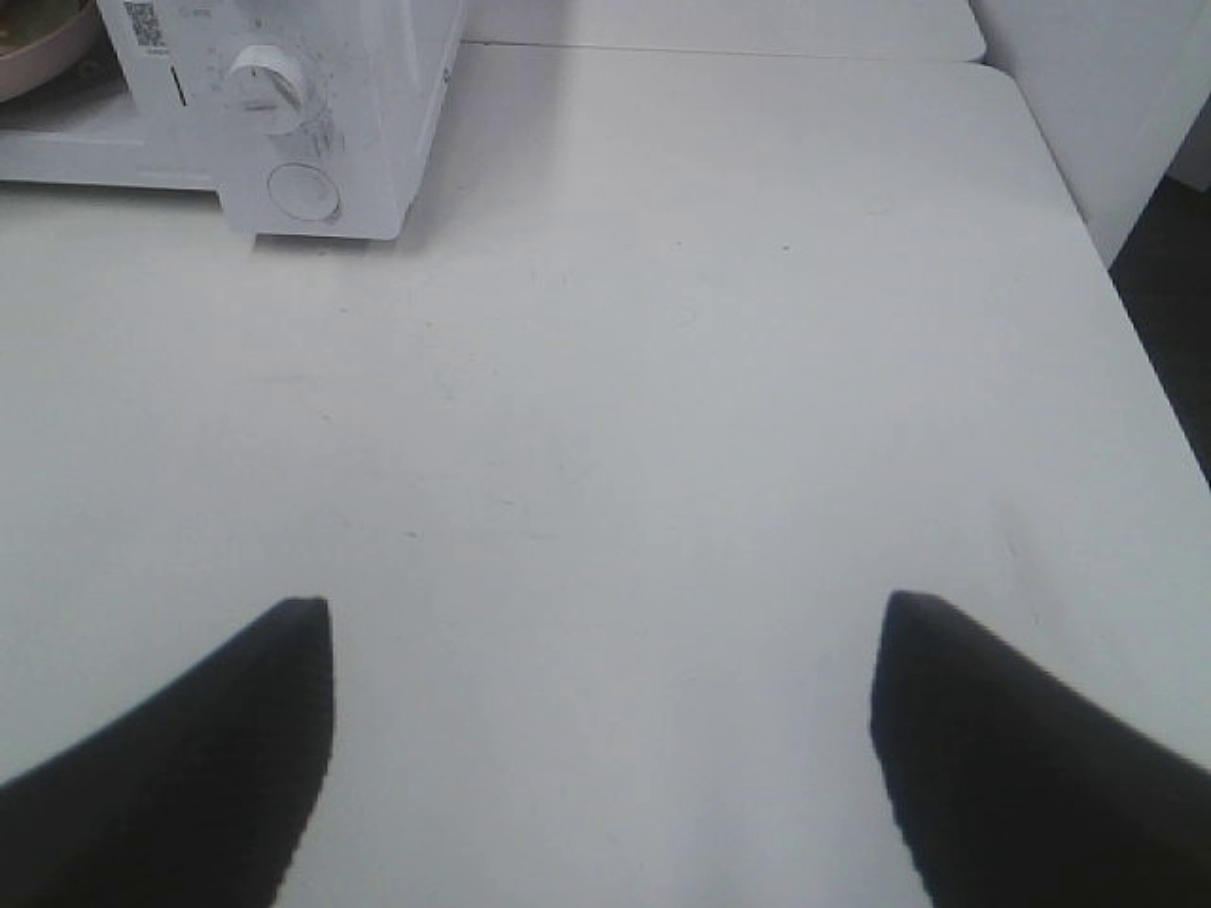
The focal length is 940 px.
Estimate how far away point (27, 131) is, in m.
0.48
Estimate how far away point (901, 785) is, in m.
0.11
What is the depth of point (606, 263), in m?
0.53
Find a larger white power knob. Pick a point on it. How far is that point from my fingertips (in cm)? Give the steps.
Where the fingertips would meet: pixel (607, 663), depth: about 12.0 cm
Larger white power knob: pixel (271, 89), depth: about 43.2 cm
Forward = object depth - fingertip depth = 43.2 - 12.0 = 31.2 cm
Right of the fingertips: about -15.1 cm
Down from the fingertips: about -18.0 cm
Straight-line distance = sqrt(forward^2 + right^2 + down^2) = sqrt(31.2^2 + (-15.1)^2 + (-18.0)^2) = 39.1 cm
